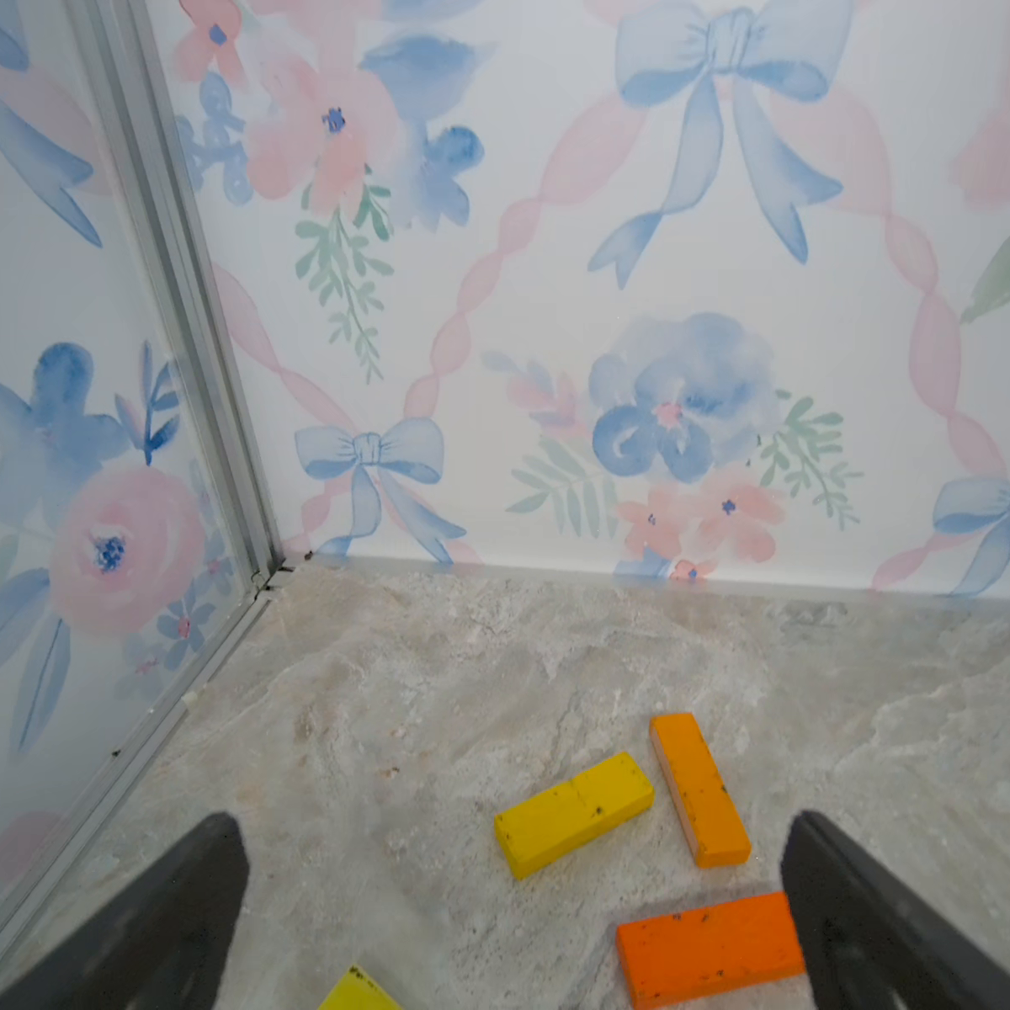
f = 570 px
Report the depth value at the long yellow block at <582, 808>. [centimeters] Round it.
32 cm
Measure the long yellow block at <582, 808> for me, longest side. [centimeters] Round it.
9 cm
